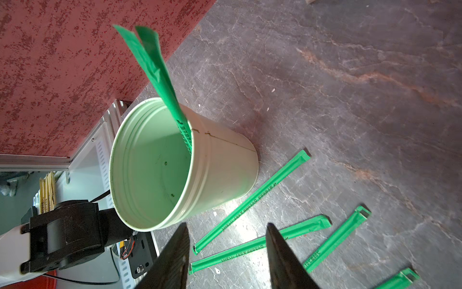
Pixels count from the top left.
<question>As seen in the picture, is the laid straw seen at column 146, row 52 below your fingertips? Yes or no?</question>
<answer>No.</answer>
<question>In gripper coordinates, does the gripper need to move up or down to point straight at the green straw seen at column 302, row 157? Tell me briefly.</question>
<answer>The gripper should go down.</answer>
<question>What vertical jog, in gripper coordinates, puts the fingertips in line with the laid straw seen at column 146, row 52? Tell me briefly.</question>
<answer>Move 0.089m up.</answer>
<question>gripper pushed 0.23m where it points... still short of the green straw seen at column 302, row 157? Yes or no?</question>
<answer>No</answer>
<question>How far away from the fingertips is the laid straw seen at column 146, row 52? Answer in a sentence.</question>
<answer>The distance from the fingertips to the laid straw seen at column 146, row 52 is 0.100m.</answer>
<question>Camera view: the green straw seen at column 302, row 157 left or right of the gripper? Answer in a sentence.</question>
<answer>To center on the green straw seen at column 302, row 157, the arm must translate right.</answer>
